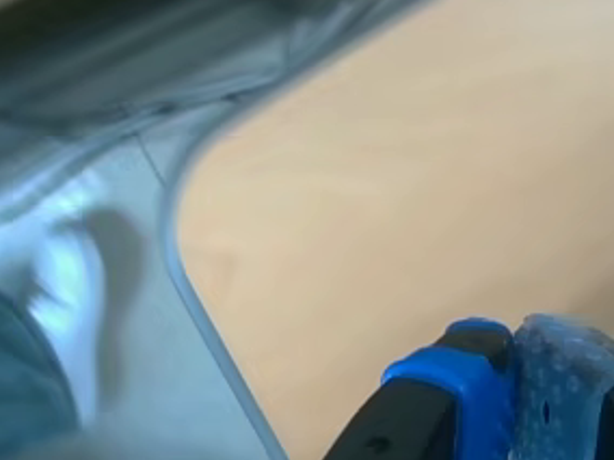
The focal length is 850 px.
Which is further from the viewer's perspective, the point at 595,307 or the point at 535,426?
the point at 595,307

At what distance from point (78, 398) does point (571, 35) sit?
840mm

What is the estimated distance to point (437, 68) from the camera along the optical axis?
1.151 feet

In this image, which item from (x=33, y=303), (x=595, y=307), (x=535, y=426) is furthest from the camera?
(x=33, y=303)

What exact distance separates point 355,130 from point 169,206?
0.275 ft

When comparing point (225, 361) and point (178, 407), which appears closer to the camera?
point (225, 361)

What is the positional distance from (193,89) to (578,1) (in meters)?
0.474

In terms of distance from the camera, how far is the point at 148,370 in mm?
1129

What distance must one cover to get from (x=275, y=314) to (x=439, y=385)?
0.275 meters

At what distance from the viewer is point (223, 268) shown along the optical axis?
37.5 centimetres

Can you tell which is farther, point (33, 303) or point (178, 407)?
point (178, 407)

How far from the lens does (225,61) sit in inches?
28.80

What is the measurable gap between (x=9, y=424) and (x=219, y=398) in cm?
25.9

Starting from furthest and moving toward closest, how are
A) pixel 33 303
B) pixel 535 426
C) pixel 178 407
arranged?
1. pixel 178 407
2. pixel 33 303
3. pixel 535 426

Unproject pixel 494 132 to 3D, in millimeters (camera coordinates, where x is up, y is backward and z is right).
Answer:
(40, -354, 78)

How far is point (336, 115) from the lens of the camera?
0.357 meters

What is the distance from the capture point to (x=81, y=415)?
1040 mm

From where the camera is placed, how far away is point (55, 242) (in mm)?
1038

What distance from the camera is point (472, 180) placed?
1.176 feet

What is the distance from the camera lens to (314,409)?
0.385 metres

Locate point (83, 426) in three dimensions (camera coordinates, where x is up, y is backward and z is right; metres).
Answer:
(-0.239, -1.051, -0.267)

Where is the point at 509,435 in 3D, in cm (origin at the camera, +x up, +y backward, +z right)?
(-3.1, -12.4, 3.0)

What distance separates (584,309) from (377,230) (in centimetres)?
9.9
